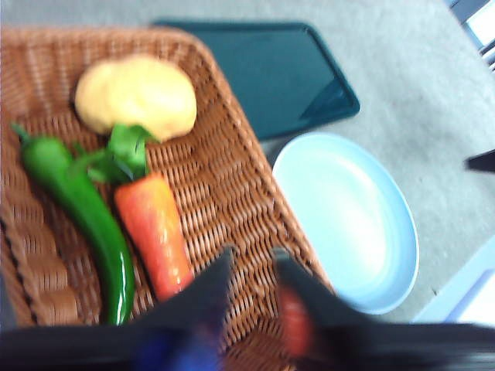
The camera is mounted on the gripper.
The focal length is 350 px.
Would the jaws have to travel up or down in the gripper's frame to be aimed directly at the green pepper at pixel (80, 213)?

down

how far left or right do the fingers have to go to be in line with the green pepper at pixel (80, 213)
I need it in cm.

11.4 left

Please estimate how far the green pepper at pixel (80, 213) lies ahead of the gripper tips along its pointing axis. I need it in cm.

9.8

